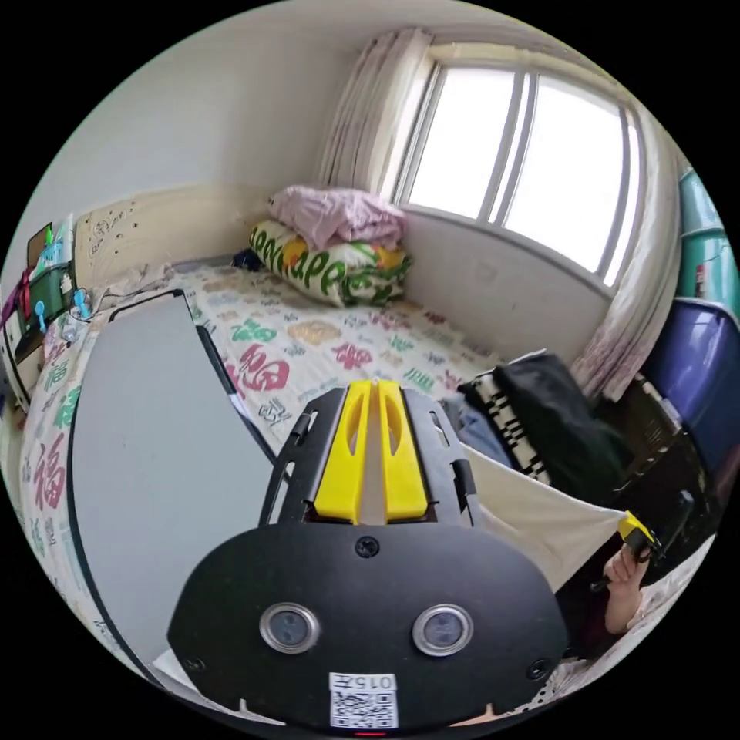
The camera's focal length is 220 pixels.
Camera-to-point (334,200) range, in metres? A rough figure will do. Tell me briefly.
I'd estimate 1.2 m.
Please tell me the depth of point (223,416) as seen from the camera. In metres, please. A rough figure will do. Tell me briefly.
0.6 m.
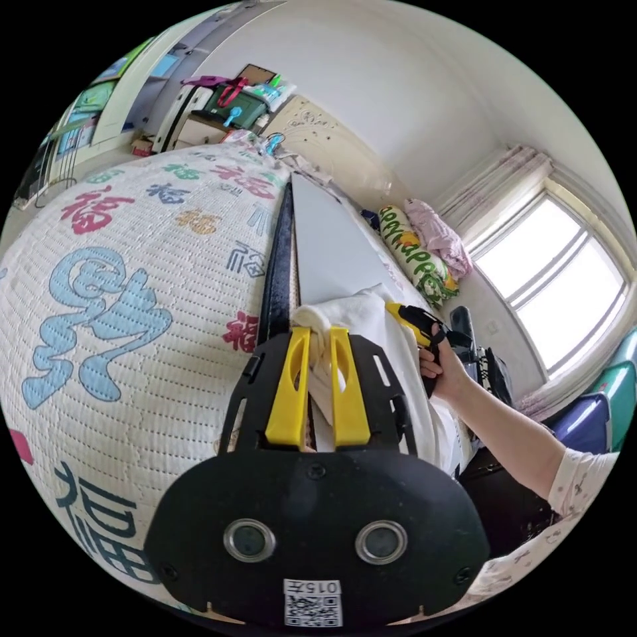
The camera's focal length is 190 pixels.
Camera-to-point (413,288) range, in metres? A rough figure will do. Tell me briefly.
I'd estimate 1.8 m.
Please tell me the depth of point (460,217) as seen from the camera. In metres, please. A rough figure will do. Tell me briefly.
2.1 m.
